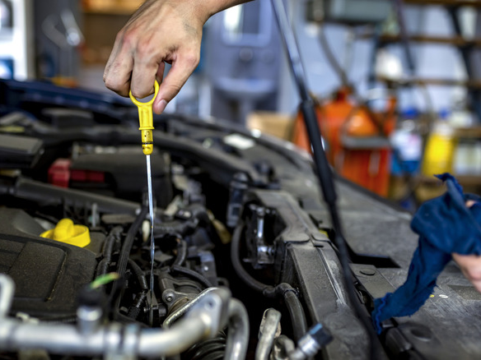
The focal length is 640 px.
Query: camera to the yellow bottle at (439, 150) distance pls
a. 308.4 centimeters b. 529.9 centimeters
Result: a. 308.4 centimeters
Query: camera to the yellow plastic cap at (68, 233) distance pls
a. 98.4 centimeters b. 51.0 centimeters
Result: a. 98.4 centimeters
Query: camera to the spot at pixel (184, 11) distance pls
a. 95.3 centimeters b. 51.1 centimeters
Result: a. 95.3 centimeters
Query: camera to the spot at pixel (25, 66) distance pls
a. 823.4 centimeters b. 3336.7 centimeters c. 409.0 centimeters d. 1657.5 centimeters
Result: c. 409.0 centimeters
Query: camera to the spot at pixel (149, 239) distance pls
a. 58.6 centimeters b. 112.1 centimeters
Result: b. 112.1 centimeters
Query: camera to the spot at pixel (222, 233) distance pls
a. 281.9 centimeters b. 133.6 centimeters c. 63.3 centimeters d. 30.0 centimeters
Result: b. 133.6 centimeters
